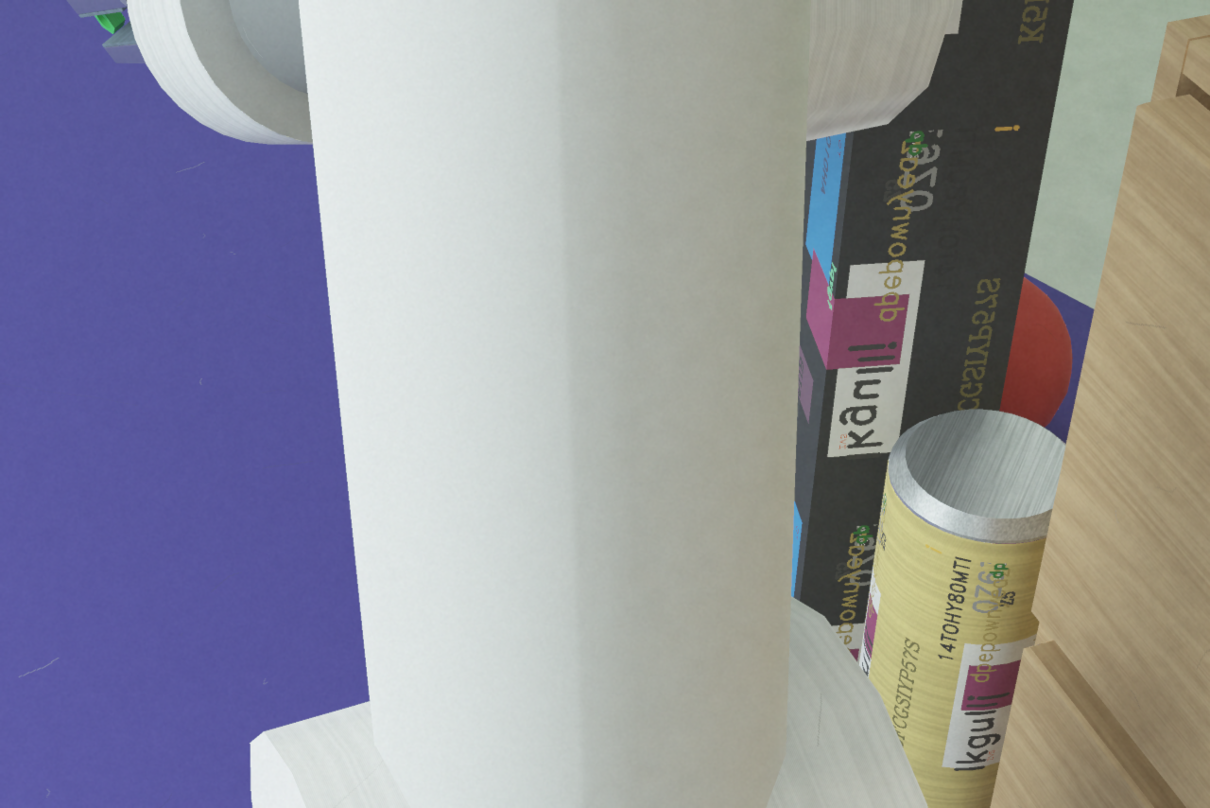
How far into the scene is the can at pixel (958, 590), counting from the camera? 55.5cm
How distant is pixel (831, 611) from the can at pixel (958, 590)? 9.5cm
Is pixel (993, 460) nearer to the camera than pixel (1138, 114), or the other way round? pixel (1138, 114)
